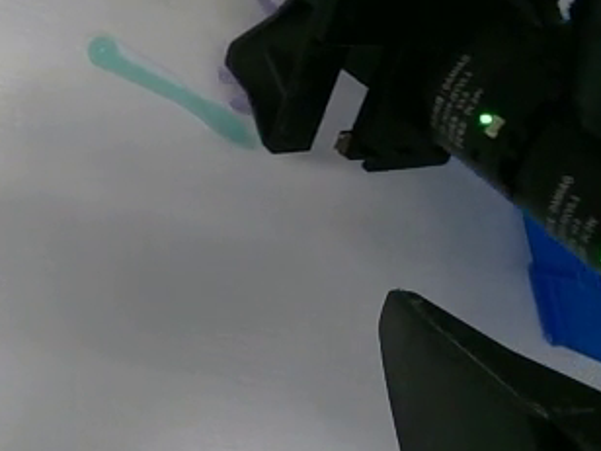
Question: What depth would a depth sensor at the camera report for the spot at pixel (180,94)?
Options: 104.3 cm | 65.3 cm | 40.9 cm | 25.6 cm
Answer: 40.9 cm

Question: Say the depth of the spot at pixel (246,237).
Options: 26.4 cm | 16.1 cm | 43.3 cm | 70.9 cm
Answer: 43.3 cm

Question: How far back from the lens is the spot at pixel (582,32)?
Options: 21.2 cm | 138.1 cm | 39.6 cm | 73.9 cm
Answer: 21.2 cm

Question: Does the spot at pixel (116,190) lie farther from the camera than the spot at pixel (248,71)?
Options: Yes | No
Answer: Yes

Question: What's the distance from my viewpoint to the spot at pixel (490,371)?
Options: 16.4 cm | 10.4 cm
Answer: 10.4 cm

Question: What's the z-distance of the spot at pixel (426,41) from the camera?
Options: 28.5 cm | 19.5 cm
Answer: 28.5 cm

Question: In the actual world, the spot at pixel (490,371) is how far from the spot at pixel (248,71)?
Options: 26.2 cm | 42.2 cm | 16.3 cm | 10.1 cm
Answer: 26.2 cm

